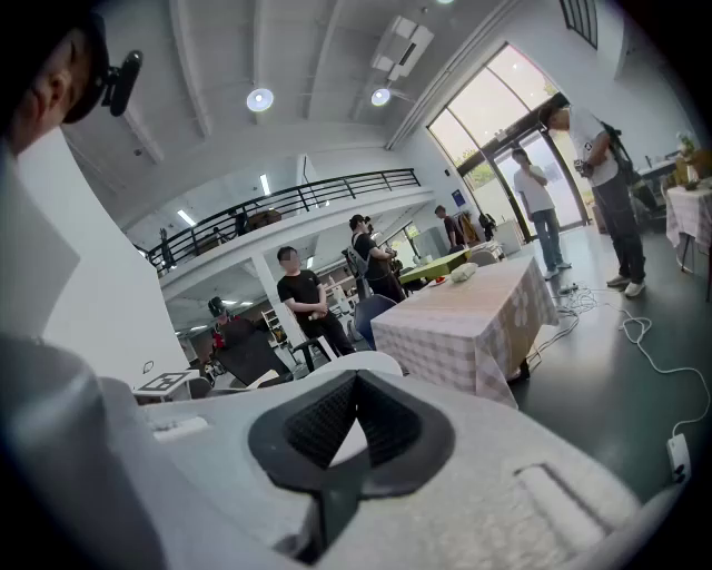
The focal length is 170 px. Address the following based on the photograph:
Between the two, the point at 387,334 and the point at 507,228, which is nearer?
the point at 387,334

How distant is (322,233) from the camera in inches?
145.79

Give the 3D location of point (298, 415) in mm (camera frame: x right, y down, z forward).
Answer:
(-24, 53, 56)

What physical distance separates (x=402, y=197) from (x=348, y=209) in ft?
5.773

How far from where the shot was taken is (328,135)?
3.812 meters

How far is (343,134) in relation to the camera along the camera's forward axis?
3.983 metres

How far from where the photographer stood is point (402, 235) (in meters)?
5.696

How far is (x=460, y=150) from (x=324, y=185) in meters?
3.813

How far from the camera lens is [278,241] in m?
3.129

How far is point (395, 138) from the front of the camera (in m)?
4.298

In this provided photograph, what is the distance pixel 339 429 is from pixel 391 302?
1.493 m

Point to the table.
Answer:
(480, 306)

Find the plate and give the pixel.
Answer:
(366, 362)

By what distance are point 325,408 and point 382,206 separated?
459.7 centimetres

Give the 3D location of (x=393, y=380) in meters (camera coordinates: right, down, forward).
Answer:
(0.020, 0.054, 0.087)

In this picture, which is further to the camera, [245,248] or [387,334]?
[245,248]

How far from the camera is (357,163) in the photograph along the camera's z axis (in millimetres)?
4278

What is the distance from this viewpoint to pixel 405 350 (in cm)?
71.3

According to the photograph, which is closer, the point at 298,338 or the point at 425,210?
the point at 298,338
